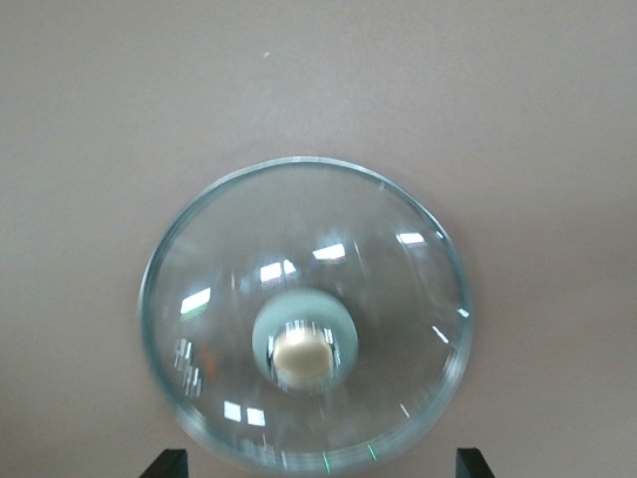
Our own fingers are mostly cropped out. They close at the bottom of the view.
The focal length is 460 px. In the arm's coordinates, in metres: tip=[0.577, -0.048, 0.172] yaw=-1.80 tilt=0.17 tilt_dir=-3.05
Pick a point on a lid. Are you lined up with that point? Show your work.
Lid: at (307, 317)
Going straight down, the gripper lands at: (324, 319)
Error right in the picture ≈ -0.012 m
Error up in the picture ≈ 0.001 m
Picture right, in the arm's axes = (cos(yaw), sin(yaw)) = (cos(-1.80), sin(-1.80)) = (-0.227, -0.974)
Picture up, in the arm's axes = (-sin(yaw), cos(yaw)) = (0.974, -0.227)
Move = error right × picture right + error up × picture up = -0.012 × (-0.227, -0.974) + 0.001 × (0.974, -0.227) = (0.004, 0.011) m
Target = tip + move = (0.577, -0.048) + (0.004, 0.011) = (0.581, -0.037) m
Length of the move = √(0.004² + 0.011²) = 0.012 m
Lined up (within 0.02 m)? 0.012 < 0.02, so yes
